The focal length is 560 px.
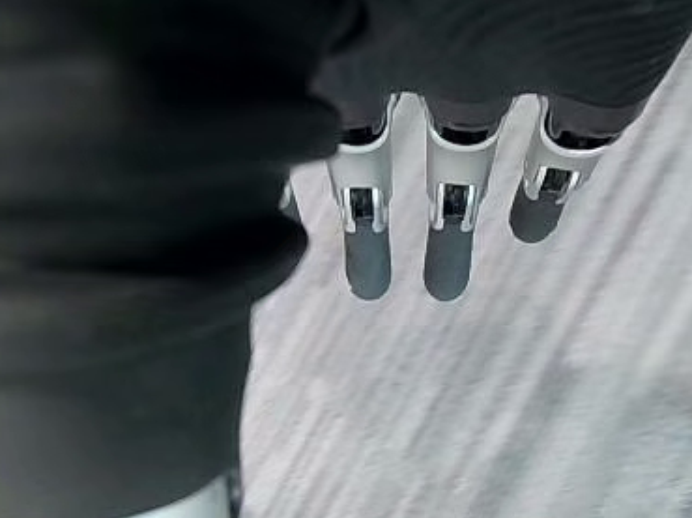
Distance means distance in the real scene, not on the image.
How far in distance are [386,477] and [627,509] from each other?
240 millimetres

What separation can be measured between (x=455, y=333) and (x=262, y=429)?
257 mm

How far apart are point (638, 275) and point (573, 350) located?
3.80 inches

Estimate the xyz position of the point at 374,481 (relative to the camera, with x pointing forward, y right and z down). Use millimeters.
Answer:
(589, 30, 238)

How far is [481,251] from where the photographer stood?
23.90 inches

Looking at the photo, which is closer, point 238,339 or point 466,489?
point 238,339

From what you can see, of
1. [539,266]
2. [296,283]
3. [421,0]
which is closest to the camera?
[421,0]

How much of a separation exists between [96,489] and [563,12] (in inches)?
2.98

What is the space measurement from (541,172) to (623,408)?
1.488 feet

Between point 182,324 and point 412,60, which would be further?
point 412,60

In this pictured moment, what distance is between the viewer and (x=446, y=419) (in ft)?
1.88

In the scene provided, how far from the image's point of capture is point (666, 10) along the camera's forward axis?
73 mm

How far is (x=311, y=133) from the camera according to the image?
2.53 inches

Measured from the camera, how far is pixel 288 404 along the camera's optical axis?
2.164 ft

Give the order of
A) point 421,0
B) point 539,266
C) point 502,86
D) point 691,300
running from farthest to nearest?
point 539,266 > point 691,300 > point 502,86 > point 421,0

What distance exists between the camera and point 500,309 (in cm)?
58.0

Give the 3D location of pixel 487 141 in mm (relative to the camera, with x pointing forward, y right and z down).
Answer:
(130, 32, -27)

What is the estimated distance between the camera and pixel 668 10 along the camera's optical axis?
0.07m

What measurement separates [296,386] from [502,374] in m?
0.24

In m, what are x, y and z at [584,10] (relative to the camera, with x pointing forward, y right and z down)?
(0.073, 0.030, -0.031)

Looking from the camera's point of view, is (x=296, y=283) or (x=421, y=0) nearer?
(x=421, y=0)

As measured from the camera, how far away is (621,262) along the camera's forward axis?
0.54 metres

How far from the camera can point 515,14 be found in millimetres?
74
